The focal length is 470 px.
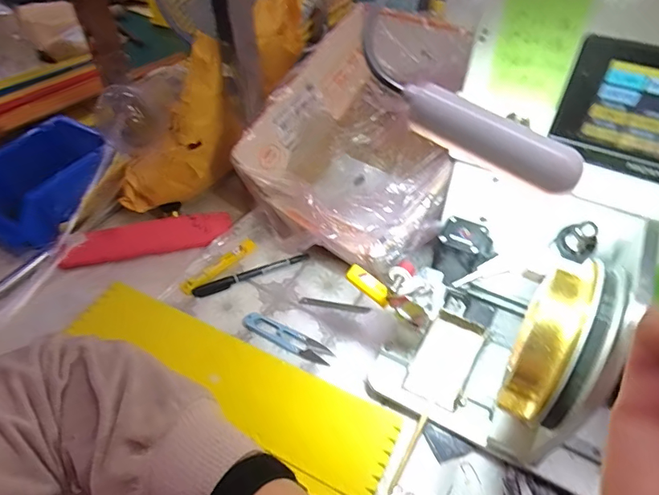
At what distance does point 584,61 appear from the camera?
0.30 meters

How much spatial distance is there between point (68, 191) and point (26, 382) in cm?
35.9

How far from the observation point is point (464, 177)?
0.45m

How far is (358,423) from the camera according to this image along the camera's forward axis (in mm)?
415

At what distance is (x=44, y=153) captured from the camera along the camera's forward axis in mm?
625

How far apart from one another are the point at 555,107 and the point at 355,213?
0.22m

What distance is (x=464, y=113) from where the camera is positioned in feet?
0.71

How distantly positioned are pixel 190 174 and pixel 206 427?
0.35 metres

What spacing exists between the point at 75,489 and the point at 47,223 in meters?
0.38

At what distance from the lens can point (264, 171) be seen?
539 mm

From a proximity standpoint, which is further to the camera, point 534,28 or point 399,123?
point 399,123

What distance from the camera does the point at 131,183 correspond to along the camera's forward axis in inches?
24.16

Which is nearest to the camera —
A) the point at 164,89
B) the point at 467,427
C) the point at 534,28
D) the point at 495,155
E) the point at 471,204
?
the point at 495,155

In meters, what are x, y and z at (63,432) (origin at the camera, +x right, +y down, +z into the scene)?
(-0.162, 0.113, 0.287)

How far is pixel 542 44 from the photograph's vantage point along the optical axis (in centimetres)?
30.8

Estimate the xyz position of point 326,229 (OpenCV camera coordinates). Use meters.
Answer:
(-0.003, -0.019, 0.504)

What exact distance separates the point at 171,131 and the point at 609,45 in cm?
43.3

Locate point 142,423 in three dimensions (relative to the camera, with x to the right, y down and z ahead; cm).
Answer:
(-11.0, 10.3, 27.7)

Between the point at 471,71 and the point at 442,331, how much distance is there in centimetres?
27.1

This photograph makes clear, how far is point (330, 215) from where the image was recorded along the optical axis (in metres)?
0.50

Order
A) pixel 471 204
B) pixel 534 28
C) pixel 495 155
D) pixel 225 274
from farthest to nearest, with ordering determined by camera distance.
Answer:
1. pixel 225 274
2. pixel 471 204
3. pixel 534 28
4. pixel 495 155

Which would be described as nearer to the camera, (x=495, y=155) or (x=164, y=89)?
(x=495, y=155)

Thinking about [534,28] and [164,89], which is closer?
[534,28]
